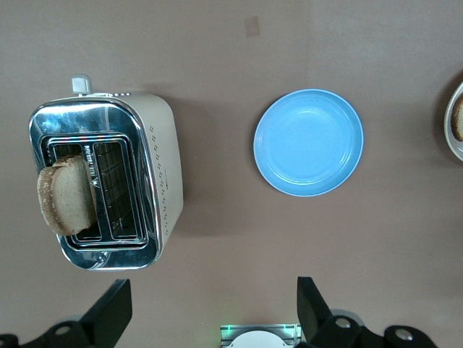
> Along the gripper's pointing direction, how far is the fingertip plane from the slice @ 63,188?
7.3 inches.
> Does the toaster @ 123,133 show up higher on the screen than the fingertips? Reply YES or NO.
YES.
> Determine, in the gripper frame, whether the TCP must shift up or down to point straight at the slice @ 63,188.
Up.
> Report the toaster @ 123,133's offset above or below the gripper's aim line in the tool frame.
Up by 3.9 inches.
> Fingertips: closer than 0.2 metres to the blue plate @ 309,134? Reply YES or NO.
NO.
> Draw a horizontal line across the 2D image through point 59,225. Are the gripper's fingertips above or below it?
Below.
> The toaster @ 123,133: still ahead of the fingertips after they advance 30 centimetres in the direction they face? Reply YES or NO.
NO.
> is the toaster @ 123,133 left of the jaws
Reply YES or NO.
YES.
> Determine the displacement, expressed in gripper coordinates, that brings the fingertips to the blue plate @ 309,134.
Right by 5.9 inches; up by 4.3 inches; forward by 14.5 inches.
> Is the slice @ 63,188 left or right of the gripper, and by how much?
Left by 7.9 inches.
